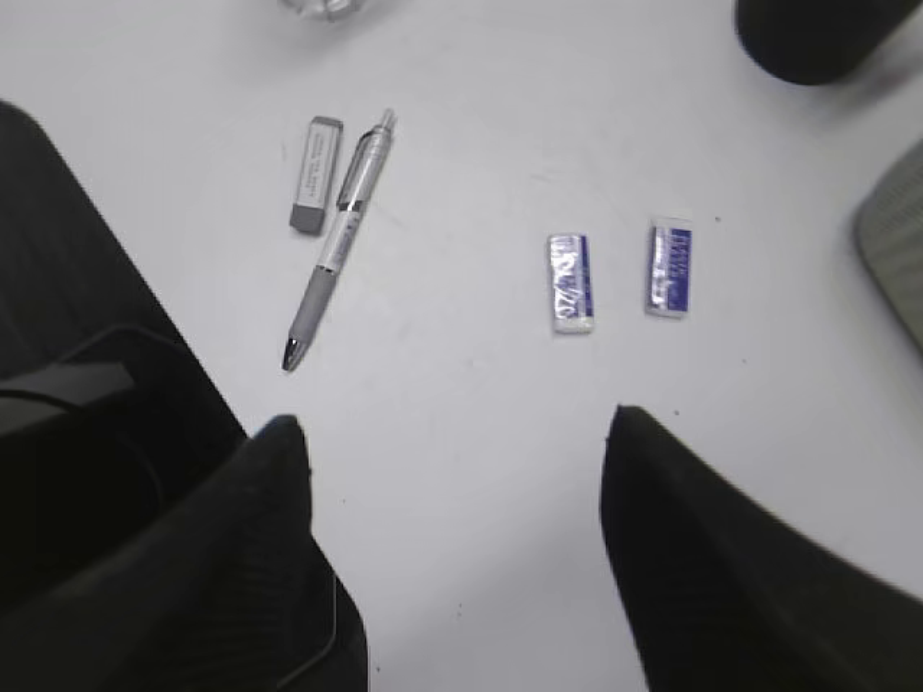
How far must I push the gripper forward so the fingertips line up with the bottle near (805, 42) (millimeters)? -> 281 mm
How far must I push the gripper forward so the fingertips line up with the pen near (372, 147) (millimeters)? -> 272 mm
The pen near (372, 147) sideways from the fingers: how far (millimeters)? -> left by 38 mm
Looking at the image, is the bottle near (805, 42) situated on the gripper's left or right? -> right
